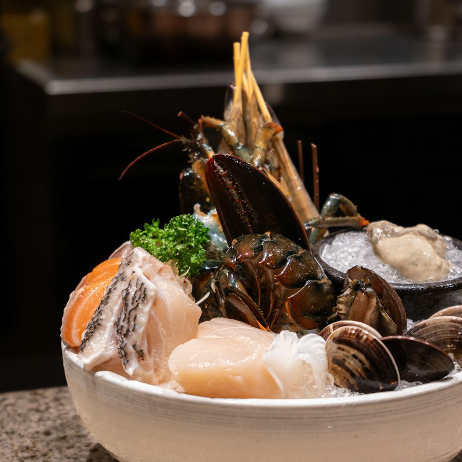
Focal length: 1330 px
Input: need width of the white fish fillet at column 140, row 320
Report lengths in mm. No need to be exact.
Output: 49
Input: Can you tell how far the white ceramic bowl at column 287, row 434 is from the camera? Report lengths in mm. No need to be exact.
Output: 649
